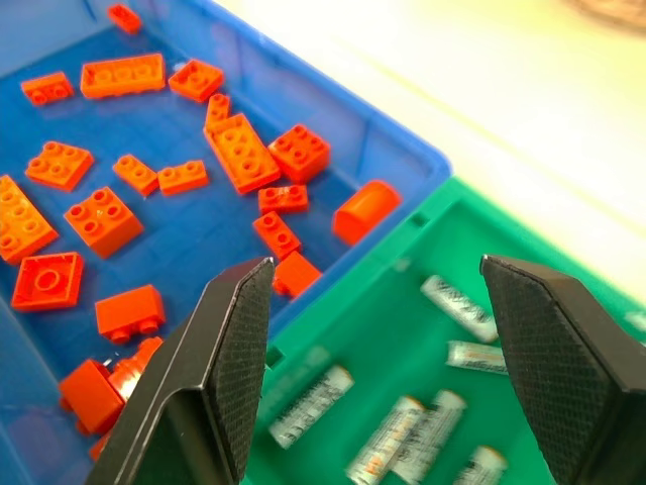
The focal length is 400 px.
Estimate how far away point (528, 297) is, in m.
0.079
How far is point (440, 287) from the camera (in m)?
0.220
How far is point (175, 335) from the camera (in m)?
0.067
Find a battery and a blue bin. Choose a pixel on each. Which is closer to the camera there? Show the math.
Battery: at (304, 413), depth ≈ 19.2 cm
Blue bin: at (198, 232), depth ≈ 24.8 cm
Compare the depths: 19.2 < 24.8
Closer: battery
